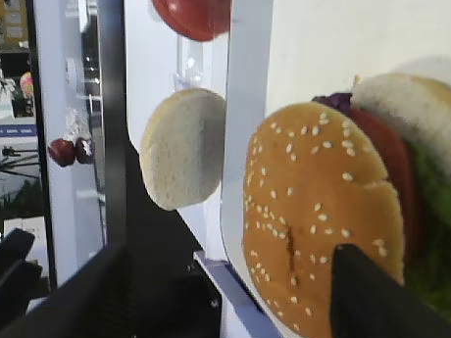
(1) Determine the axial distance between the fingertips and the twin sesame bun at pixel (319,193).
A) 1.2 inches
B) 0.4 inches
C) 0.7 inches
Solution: A
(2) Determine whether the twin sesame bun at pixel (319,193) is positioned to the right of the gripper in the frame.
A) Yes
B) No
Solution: A
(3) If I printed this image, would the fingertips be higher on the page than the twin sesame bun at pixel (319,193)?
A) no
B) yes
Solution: A
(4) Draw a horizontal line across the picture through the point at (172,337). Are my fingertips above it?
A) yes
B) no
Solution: A
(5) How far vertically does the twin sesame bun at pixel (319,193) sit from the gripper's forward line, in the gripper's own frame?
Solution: 0.3 inches up
